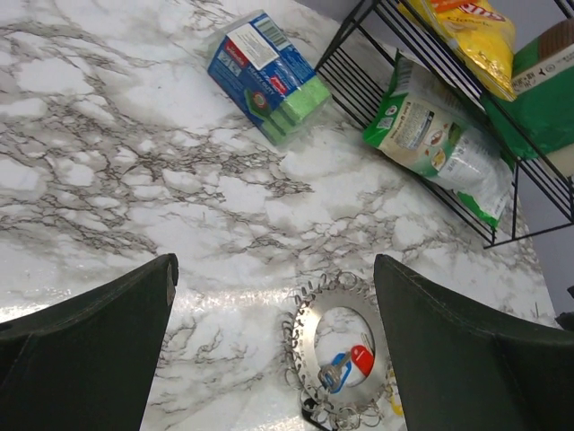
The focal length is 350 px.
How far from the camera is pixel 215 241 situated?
1.167 feet

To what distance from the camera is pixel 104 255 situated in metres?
0.298

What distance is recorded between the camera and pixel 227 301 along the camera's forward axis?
1.125 ft

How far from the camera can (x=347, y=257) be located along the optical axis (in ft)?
1.450

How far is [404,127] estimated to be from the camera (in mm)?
471

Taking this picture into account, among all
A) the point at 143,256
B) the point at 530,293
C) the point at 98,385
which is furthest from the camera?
the point at 530,293

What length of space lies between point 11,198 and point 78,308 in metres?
0.253

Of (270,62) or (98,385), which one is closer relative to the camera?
(98,385)

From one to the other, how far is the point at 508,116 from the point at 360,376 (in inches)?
14.05

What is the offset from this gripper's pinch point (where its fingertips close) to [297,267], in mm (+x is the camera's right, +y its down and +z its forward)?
(15, 35, 248)

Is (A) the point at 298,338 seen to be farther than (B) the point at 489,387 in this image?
Yes

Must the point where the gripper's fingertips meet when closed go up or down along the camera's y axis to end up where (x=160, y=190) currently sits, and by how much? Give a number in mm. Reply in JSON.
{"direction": "up", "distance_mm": 47}

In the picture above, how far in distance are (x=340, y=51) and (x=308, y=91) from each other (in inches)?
8.43

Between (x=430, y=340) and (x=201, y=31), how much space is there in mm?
453

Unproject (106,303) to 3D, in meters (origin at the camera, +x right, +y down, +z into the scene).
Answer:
(-0.049, 0.022, 0.093)

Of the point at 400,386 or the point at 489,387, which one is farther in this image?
the point at 400,386

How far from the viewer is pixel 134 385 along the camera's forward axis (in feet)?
0.359

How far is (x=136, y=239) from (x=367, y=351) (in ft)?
0.919

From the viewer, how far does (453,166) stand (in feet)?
1.624

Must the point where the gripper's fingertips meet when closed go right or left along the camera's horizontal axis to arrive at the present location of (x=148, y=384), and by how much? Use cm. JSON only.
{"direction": "left", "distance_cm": 4.2}

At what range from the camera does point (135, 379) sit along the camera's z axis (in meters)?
0.110

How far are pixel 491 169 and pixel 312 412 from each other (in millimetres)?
402

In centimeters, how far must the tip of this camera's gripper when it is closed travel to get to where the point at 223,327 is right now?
21.0

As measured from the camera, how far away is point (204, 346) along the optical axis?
0.318 m

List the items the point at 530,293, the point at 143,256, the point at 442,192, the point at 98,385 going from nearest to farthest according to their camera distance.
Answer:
the point at 98,385, the point at 143,256, the point at 442,192, the point at 530,293

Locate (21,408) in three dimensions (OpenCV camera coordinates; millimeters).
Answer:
(-50, 35, 65)

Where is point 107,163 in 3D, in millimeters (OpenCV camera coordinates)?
(-169, -52, 323)
